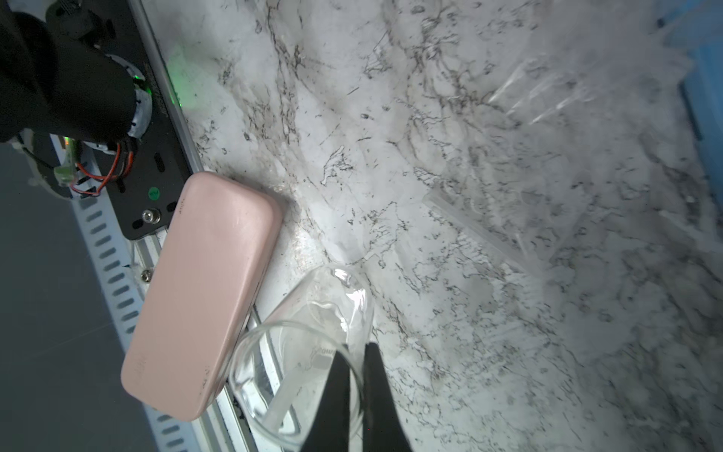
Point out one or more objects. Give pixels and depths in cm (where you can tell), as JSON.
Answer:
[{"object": "beaker", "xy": [313, 304]}, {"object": "pink case", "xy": [204, 293], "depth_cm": 17.7}]

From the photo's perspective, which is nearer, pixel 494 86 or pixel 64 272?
pixel 494 86

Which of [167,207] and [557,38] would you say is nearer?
[557,38]

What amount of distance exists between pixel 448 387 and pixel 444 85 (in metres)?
0.208

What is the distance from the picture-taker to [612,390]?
174 millimetres

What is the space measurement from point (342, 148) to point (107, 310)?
9.71 inches

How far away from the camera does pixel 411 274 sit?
7.48 inches

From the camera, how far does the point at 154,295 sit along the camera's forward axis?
180 mm

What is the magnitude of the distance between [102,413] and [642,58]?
19.47 inches

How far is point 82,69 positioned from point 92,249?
0.469 feet

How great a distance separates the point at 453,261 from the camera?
18.5 cm

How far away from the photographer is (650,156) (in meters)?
0.167

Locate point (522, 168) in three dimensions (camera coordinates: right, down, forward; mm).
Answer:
(121, -32, 177)

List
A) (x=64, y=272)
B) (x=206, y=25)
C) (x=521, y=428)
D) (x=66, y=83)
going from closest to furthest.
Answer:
(x=66, y=83) → (x=521, y=428) → (x=206, y=25) → (x=64, y=272)

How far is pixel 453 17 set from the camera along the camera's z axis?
0.181m

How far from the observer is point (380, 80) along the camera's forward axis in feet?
0.620

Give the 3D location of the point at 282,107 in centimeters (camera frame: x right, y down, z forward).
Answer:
(-5.4, -8.0, 20.0)

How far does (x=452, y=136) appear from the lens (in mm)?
183
